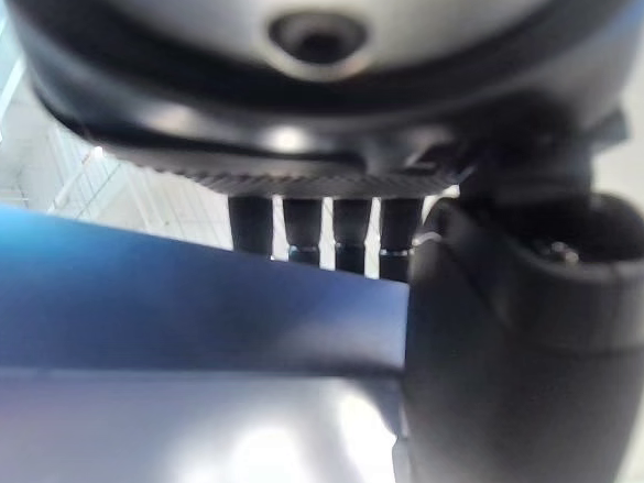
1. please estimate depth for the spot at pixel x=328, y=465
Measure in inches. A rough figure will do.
Its depth is about 3 in.
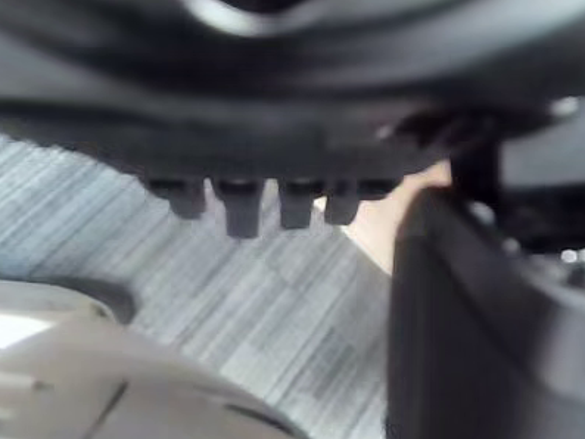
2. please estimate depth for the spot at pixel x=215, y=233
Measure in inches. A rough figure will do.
Its depth is about 23 in.
